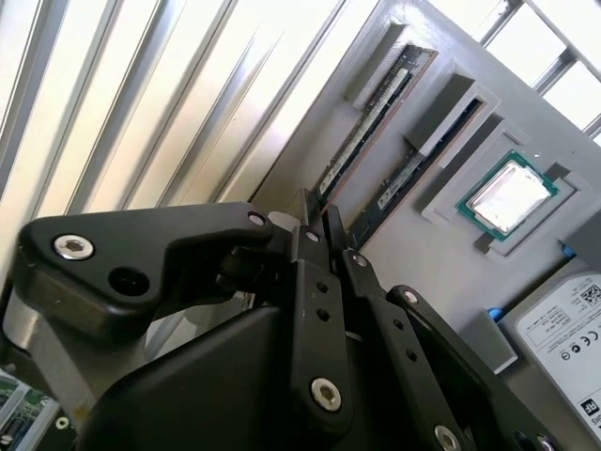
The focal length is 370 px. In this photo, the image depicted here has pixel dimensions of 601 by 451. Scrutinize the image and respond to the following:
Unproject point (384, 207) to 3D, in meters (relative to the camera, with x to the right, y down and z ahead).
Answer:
(0.041, -0.008, 0.178)

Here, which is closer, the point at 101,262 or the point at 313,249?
the point at 101,262

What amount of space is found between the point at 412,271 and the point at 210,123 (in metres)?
0.139

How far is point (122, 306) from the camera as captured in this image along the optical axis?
2.41 inches

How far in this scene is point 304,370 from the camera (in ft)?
0.211

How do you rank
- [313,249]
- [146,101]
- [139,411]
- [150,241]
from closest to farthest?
[139,411], [150,241], [313,249], [146,101]

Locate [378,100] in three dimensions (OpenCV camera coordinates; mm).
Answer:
(30, -48, 142)

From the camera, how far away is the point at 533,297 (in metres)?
0.219

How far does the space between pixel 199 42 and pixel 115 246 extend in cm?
12.7

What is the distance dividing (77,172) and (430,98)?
0.181 m

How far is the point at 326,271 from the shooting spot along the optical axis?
4.00 inches

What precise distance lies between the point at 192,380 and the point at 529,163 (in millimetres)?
183

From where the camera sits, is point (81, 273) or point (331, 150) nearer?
point (81, 273)

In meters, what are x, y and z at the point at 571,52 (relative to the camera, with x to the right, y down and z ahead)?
(0.126, -0.080, 0.170)

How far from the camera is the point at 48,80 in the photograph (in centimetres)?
17.2

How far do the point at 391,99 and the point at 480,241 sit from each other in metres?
0.116

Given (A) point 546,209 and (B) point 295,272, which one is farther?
(A) point 546,209

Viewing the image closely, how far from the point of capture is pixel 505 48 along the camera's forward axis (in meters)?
0.168

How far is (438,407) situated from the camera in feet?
0.230

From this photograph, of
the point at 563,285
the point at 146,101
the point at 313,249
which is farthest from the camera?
the point at 563,285

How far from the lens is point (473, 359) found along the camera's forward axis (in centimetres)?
9.8

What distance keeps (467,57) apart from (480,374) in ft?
0.444

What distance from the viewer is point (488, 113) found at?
153 mm
